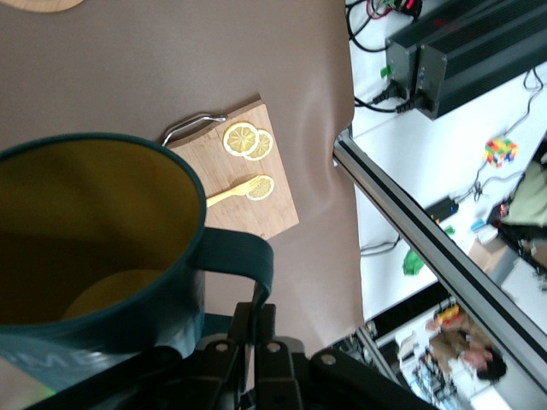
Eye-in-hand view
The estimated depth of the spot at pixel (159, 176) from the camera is 135 mm.
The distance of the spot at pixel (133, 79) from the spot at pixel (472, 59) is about 482 mm.
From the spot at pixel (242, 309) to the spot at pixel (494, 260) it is 1690 mm.
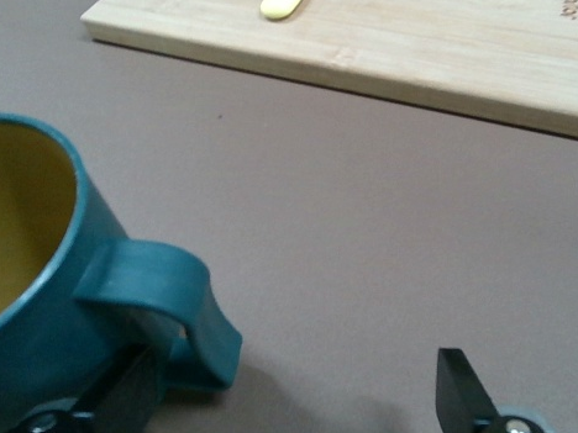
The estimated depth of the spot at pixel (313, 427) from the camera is 175 mm.
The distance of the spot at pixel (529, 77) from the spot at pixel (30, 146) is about 238 mm.
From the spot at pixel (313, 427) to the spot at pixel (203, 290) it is 80 mm.
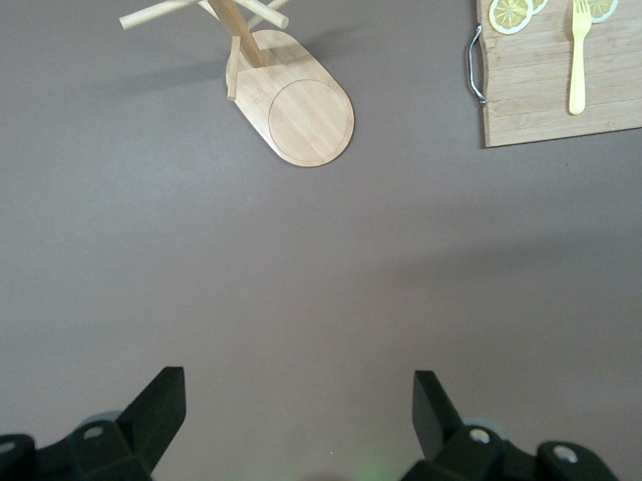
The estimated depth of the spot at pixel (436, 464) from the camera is 93 mm.
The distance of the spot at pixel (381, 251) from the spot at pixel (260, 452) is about 414 mm.
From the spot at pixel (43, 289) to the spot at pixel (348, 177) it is 528 mm.
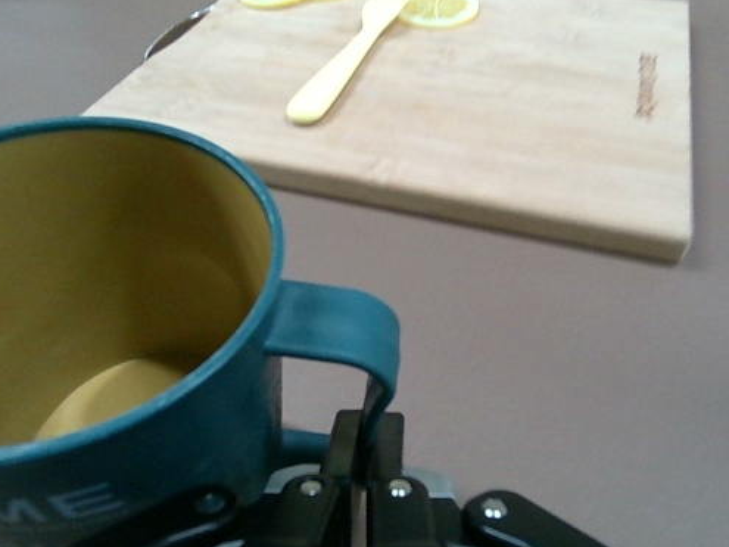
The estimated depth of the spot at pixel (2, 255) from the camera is 132 mm.
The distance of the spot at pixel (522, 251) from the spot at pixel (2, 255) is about 199 mm.
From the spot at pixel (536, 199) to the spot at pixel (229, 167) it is 175 mm.
